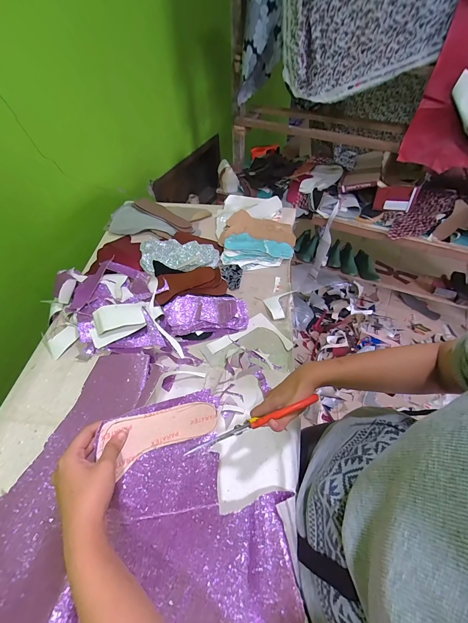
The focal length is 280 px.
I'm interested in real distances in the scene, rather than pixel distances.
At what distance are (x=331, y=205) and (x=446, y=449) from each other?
3.594 ft

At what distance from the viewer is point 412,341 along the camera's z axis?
1497mm

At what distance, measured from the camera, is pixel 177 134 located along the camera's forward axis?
1579mm

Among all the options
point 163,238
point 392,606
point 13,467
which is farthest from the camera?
point 163,238

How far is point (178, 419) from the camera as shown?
387mm

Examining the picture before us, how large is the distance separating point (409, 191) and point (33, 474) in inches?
54.32

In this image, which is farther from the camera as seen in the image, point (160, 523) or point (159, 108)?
point (159, 108)

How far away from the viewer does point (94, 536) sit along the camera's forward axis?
0.869 ft

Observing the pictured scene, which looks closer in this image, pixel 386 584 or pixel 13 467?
pixel 386 584

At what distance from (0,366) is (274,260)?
106.9 cm

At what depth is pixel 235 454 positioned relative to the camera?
1.670 ft

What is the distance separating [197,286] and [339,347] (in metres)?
1.021

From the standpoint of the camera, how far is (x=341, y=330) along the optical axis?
153.7 centimetres

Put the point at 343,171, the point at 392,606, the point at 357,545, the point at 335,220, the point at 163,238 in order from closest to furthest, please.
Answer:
1. the point at 392,606
2. the point at 357,545
3. the point at 163,238
4. the point at 335,220
5. the point at 343,171

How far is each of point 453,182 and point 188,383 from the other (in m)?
1.529

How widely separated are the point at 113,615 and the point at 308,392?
30.7cm

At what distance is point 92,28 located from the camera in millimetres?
1253

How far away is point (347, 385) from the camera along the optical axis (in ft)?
1.389

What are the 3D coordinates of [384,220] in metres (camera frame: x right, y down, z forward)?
(0.613, -0.371, 1.120)

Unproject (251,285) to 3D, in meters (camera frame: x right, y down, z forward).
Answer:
(0.050, -0.073, 0.766)

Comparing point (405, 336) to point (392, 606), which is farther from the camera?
point (405, 336)

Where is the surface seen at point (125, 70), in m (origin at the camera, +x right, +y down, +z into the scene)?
(-0.535, -1.191, 1.364)

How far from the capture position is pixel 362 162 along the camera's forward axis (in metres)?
1.302
